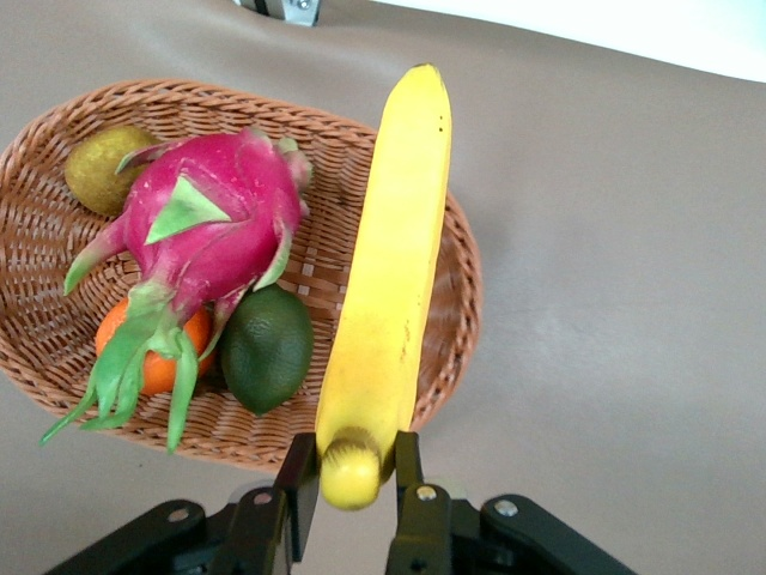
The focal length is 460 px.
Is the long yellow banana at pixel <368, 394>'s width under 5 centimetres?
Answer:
yes
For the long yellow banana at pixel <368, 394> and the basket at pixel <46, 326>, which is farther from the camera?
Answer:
the basket
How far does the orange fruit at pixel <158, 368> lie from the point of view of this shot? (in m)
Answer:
0.281 metres
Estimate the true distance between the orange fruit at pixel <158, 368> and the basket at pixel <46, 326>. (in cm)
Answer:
10.5 centimetres
